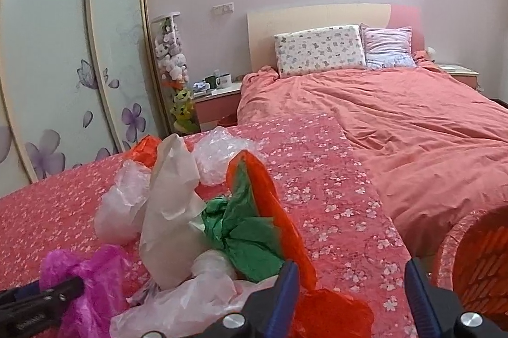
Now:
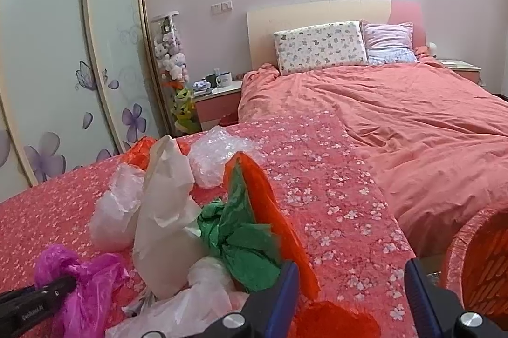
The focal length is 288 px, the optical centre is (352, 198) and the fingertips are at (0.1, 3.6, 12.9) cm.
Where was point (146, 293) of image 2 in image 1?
[150, 284]
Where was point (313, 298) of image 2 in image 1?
[311, 288]
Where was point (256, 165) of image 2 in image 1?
[259, 163]
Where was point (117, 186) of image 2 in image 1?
[123, 182]
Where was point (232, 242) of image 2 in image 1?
[235, 235]
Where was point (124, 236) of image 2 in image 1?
[130, 229]
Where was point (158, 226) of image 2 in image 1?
[164, 219]
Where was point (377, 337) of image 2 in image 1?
[370, 324]
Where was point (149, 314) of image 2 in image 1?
[154, 302]
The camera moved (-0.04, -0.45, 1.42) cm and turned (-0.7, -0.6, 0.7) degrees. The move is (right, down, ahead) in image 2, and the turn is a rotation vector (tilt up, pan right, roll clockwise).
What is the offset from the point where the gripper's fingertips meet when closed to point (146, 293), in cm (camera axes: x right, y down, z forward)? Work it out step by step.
Match in image 1: (150, 284)
Lens distortion: too large to triangulate
Depth by eye ≈ 19.0 cm
Right of the camera ≈ -17.7 cm
Down from the camera ≈ 8.2 cm
Offset = (right, down, depth) − fingertips = (-17.7, 8.2, 19.0) − (0.1, 3.6, 12.9) = (-17.8, 4.6, 6.1) cm
Would the fingertips close on that exact spot? no
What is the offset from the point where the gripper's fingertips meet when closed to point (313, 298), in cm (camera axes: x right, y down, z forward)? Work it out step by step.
Match in image 1: (311, 288)
Lens distortion: too large to triangulate
Depth by eye ≈ 17.8 cm
Right of the camera ≈ -2.5 cm
Down from the camera ≈ 6.5 cm
Offset = (right, down, depth) − fingertips = (-2.5, 6.5, 17.8) − (0.1, 3.6, 12.9) = (-2.6, 2.9, 4.9) cm
Would the fingertips close on that exact spot? no
